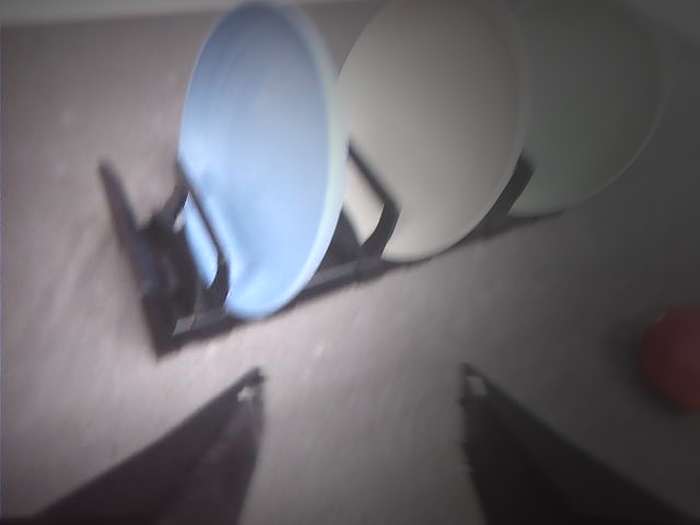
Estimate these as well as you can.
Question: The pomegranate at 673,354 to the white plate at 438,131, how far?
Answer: about 24.4 cm

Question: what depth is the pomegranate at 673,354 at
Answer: about 36.5 cm

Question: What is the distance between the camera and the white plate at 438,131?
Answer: about 40.7 cm

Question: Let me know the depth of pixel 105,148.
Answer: about 47.7 cm

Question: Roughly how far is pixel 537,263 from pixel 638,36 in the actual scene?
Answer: about 21.0 cm

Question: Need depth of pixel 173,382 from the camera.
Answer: about 34.1 cm

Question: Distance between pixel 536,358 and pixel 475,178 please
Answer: about 15.1 cm

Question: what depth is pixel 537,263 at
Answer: about 47.0 cm

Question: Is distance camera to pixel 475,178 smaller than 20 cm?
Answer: no

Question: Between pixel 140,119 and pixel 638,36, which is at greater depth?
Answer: pixel 140,119

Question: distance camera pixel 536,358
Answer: about 39.8 cm

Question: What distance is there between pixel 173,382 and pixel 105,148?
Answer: about 26.2 cm

